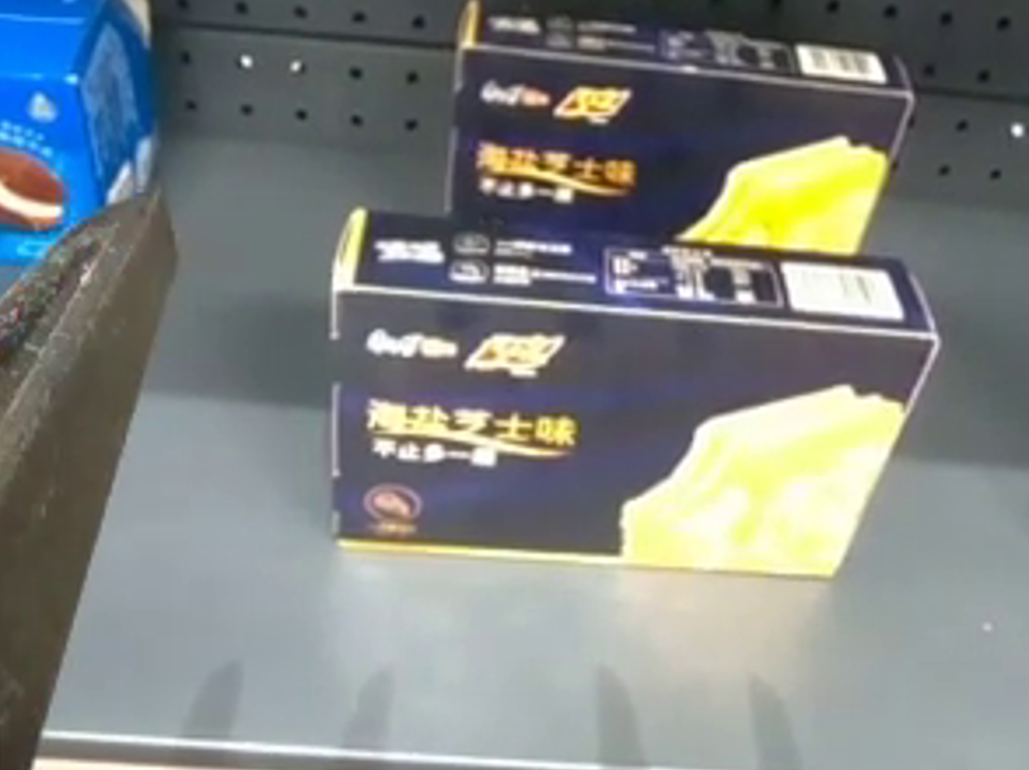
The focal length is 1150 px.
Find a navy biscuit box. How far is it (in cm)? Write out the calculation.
Location: (621, 397)
Edge pixels: (336, 376), (905, 419)
Size in the image = √((905 - 336)² + (419 - 376)²) = 571 px
Actual size ≈ 15.8 cm
Distance from the camera = focal length × actual size / size in the image = 1150 × 15.8 / 571 = 31.8 cm
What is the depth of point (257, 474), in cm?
37.0
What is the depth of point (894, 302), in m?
0.31
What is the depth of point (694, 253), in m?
0.32
